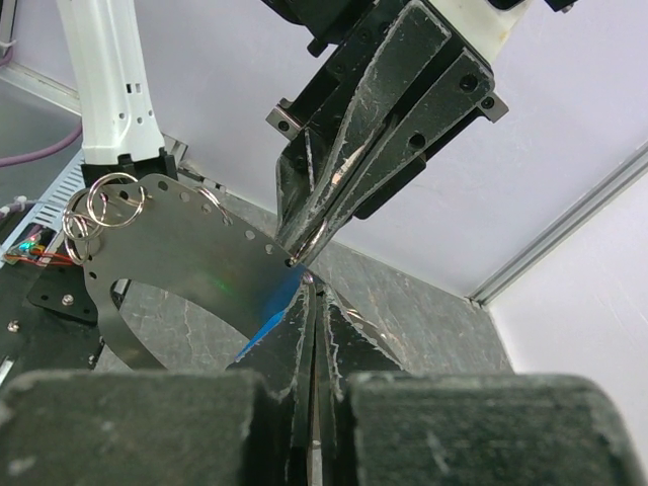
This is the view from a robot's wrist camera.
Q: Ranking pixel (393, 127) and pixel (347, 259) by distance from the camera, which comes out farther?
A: pixel (347, 259)
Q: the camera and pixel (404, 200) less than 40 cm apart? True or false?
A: False
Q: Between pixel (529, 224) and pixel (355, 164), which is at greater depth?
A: pixel (529, 224)
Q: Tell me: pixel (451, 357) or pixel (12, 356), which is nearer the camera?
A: pixel (12, 356)
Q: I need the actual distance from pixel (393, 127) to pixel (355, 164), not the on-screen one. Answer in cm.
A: 2.4
